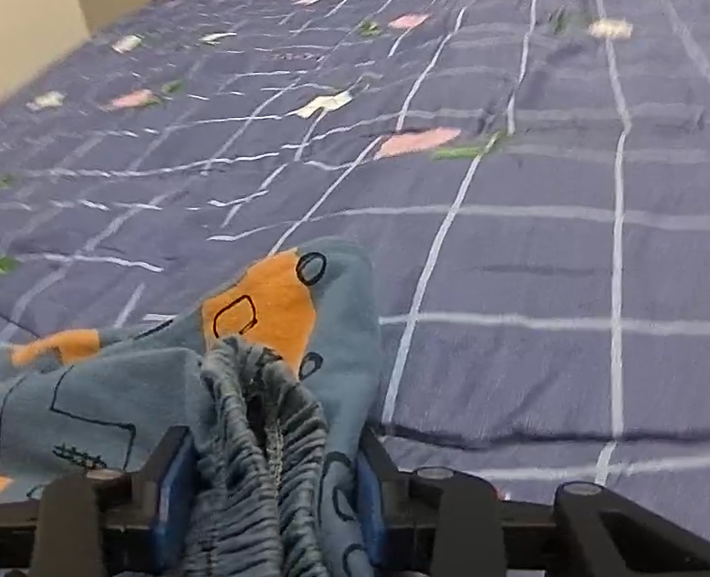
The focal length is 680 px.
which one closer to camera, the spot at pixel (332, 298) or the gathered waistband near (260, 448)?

the gathered waistband near (260, 448)

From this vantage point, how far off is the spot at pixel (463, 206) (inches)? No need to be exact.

11 in

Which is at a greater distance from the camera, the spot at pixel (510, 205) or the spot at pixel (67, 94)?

the spot at pixel (67, 94)

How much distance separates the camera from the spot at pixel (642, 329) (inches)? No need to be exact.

8 in

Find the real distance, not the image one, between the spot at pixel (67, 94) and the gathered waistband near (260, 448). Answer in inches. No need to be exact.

27 in

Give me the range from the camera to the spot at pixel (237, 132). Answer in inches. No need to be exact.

18 in

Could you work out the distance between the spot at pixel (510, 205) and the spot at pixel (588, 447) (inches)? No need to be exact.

5 in

